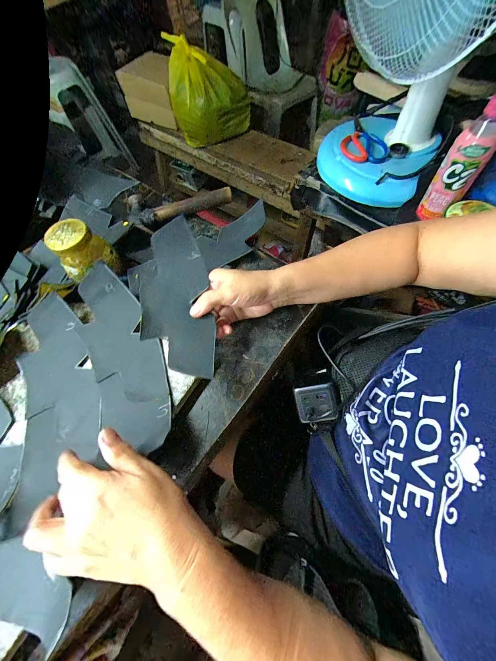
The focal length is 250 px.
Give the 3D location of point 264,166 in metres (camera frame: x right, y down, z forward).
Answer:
(0.064, -0.625, 0.927)

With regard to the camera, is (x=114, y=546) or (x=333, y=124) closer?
(x=114, y=546)

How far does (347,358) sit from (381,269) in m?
0.127

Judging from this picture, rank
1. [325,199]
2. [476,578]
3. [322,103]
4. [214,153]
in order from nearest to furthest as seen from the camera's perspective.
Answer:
1. [476,578]
2. [325,199]
3. [214,153]
4. [322,103]

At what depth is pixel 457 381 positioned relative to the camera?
0.656 ft

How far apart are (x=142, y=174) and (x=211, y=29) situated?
1.077 m

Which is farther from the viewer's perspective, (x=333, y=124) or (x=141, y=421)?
(x=333, y=124)

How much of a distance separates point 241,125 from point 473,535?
1.274 meters

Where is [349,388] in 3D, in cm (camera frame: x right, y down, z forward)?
(13.3, 7.4, 32.7)

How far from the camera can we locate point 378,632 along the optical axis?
0.317 meters

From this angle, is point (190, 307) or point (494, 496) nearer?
point (494, 496)

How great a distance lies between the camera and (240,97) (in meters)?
0.954

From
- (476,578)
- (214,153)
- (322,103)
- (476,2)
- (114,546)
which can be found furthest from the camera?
(322,103)

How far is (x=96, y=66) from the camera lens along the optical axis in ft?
5.369

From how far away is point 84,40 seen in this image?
1.540 m

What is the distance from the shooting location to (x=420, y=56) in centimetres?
34.5

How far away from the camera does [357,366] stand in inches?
13.33

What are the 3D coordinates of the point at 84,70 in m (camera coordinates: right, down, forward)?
(-1.087, -1.738, 1.636)

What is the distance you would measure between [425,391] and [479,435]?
0.058m

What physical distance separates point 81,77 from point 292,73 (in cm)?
124.9

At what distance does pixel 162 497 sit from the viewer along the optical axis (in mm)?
211

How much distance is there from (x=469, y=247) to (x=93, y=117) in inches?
86.97

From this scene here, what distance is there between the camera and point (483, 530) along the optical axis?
15.2 centimetres
